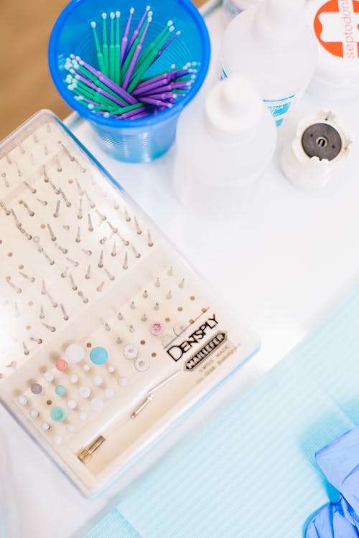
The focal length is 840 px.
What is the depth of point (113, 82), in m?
0.418
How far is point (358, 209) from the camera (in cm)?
46.9
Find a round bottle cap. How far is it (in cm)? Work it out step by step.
Pixel: (232, 109)
Opposite edges: (221, 140), (245, 77)
Span in pixels = sqrt((245 - 221)^2 + (140 - 77)^2) = 67 px
Actual span: about 3.0 cm
Distance from the camera = focal length * actual span / span in pixels = 840 * 3.0 / 67 = 37.6 cm
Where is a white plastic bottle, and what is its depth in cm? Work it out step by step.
Pixel: (222, 148)
Opposite edges: (202, 214), (244, 77)
Span in pixels = sqrt((244 - 202)^2 + (214 - 77)^2) = 143 px
Actual span: about 6.8 cm
Distance from the camera = focal length * actual span / span in pixels = 840 * 6.8 / 143 = 39.9 cm
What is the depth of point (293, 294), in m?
0.459
